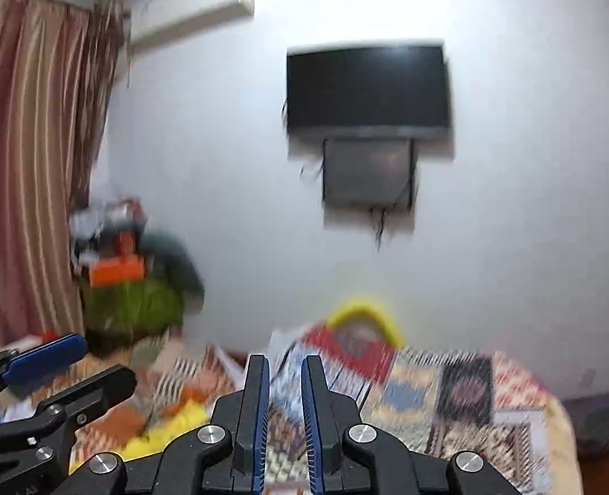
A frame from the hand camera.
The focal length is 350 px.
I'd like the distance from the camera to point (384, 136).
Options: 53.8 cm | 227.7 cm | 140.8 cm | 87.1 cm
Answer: 140.8 cm
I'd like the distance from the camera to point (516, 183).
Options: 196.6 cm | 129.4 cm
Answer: 129.4 cm
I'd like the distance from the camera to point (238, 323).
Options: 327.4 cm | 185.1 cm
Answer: 185.1 cm
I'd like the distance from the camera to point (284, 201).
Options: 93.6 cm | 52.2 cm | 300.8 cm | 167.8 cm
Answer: 167.8 cm
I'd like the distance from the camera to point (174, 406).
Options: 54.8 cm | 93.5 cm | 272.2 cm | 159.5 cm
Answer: 93.5 cm
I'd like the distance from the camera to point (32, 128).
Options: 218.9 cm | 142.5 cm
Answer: 142.5 cm
